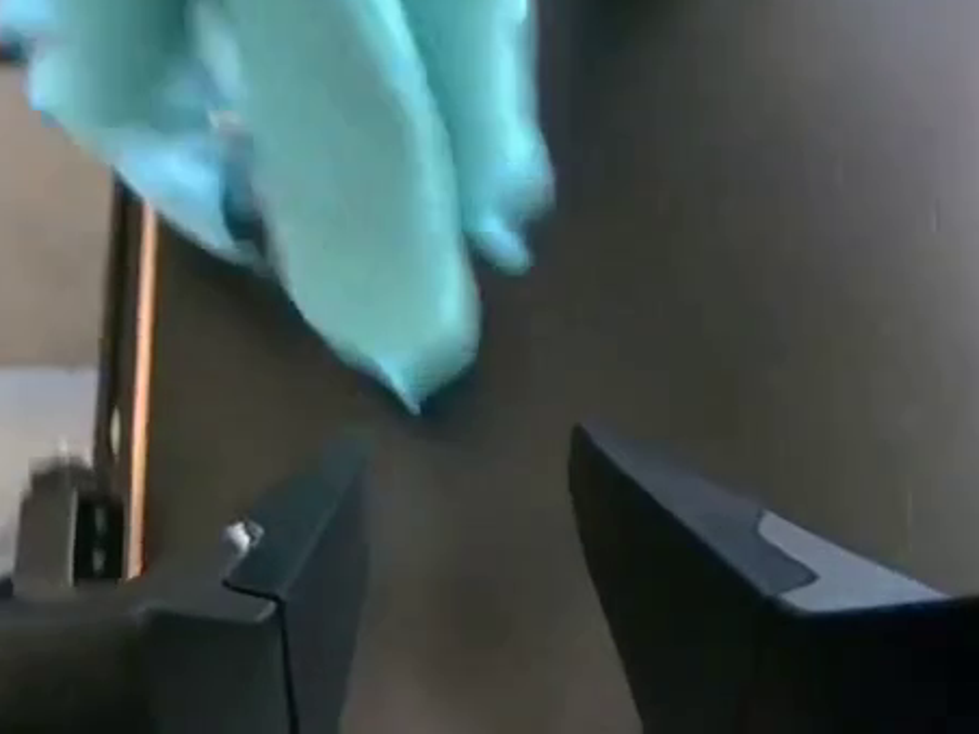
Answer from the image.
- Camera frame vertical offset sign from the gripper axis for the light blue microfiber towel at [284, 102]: Up.
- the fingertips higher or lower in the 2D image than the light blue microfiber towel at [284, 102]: Lower.
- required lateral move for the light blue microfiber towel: Left.
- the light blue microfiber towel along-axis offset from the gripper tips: 19cm.
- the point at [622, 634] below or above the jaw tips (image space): Below.
